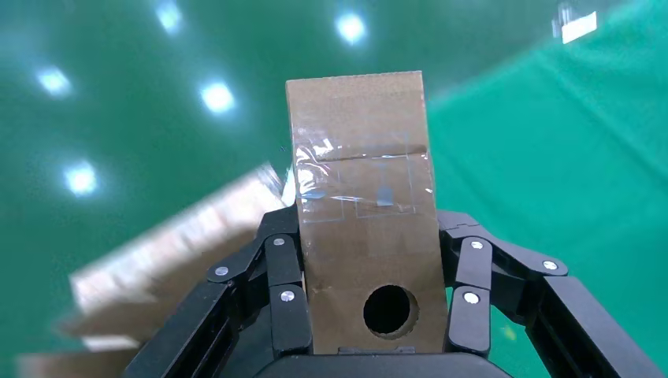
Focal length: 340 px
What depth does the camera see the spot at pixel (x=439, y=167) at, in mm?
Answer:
~587 mm
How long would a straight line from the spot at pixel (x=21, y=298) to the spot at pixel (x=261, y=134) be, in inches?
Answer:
~19.6 in
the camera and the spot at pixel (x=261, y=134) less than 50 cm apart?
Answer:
no
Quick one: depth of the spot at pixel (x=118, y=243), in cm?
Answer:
~60.1 cm
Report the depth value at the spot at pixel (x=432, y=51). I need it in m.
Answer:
~0.662 m
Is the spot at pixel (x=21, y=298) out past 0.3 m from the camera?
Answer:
yes
